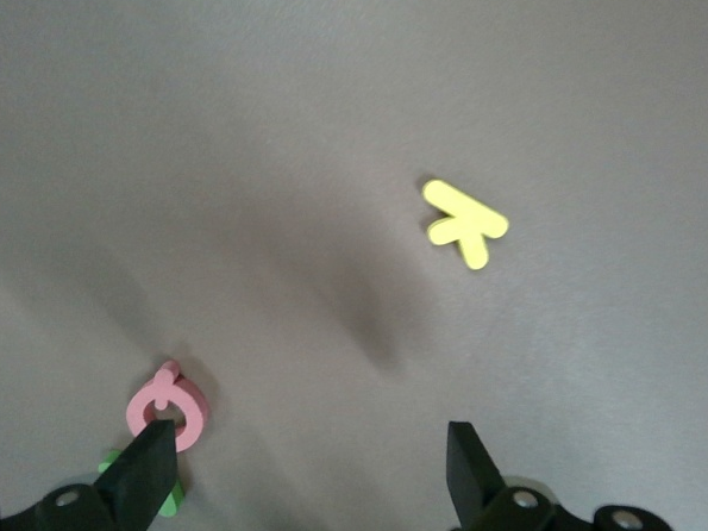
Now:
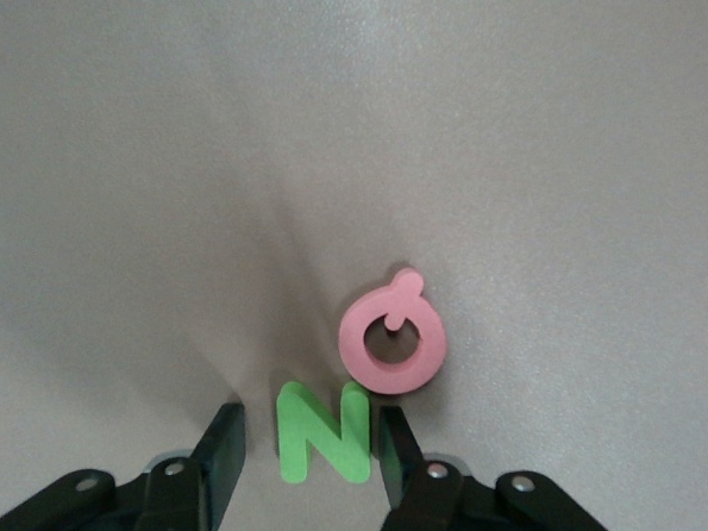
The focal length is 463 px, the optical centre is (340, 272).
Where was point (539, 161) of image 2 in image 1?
[238, 273]
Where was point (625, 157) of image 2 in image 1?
[298, 260]
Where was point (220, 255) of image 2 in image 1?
[37, 373]
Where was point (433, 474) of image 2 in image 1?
on the gripper
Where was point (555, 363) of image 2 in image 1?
[291, 411]
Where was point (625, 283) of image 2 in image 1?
[325, 348]
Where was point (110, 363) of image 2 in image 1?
out of view
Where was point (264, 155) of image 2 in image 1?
[47, 301]
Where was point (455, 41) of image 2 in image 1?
[154, 200]
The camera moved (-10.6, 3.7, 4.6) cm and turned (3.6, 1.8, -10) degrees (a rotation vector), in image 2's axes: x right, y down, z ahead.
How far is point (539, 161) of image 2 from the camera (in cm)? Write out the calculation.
Same point in image 1: (238, 273)
Lens distortion: small
Without the rotation = (238, 273) rotated by (-3.6, -1.8, 10) degrees = (221, 283)
Disparity in x = 221 - 539 = -318 px
Pixels from centre = 221 - 340 = -119 px
Depth = (focal length × move right - pixels from centre × move ahead) / disparity = (463 × (-10.6) - (-119) × 4.6) / (-318) = (-4907.8 - (-547.4)) / (-318) = -4360.4 / (-318) = 13.7 cm
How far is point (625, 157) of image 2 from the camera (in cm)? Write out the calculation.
Same point in image 1: (298, 260)
Lens distortion: small
Without the rotation = (298, 260) rotated by (-3.6, -1.8, 10) degrees = (284, 281)
Disparity in x = 284 - 625 = -341 px
Pixels from centre = 284 - 340 = -56 px
Depth = (focal length × move right - pixels from centre × move ahead) / disparity = (463 × (-10.6) - (-56) × 4.6) / (-341) = (-4907.8 - (-257.6)) / (-341) = -4650.2 / (-341) = 13.6 cm
